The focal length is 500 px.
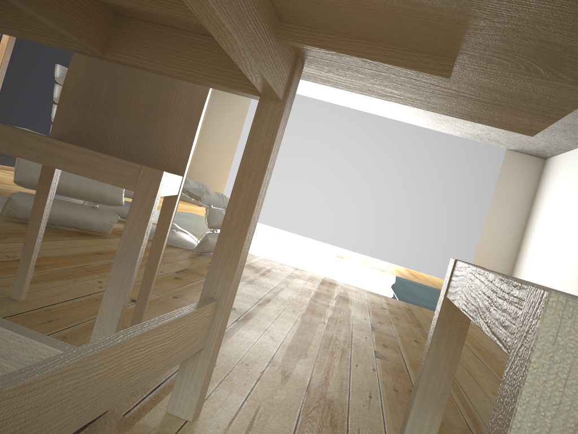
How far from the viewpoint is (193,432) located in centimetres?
91

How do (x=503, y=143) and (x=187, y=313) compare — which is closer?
(x=187, y=313)

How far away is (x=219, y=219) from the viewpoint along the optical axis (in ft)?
10.1

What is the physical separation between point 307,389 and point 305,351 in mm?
343

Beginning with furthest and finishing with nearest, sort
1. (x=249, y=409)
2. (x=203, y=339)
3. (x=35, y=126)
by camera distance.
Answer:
(x=35, y=126) → (x=249, y=409) → (x=203, y=339)

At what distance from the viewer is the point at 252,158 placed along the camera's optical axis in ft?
3.12

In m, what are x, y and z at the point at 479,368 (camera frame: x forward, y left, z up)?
(2.19, -0.83, -0.73)

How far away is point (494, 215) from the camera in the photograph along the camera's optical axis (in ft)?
28.1

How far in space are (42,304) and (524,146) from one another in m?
8.11

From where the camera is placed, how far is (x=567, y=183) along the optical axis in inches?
285

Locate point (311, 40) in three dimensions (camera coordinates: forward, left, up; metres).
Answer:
(0.78, -0.04, 0.25)

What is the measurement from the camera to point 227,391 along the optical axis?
44.8 inches

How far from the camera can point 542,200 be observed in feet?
26.5

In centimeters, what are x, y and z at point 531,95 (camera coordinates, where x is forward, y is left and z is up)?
(79, -38, 17)

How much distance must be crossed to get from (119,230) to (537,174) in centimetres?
758

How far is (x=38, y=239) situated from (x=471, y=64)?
3.71 feet

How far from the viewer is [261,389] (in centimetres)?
121

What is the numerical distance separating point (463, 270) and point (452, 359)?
137mm

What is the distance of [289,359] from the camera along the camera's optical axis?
1514 millimetres

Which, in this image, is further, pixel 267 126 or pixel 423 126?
pixel 423 126

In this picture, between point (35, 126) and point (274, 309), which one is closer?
point (274, 309)

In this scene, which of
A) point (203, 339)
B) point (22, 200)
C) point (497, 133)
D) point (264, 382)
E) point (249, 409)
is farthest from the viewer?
point (497, 133)

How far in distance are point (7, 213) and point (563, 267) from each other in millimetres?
6554
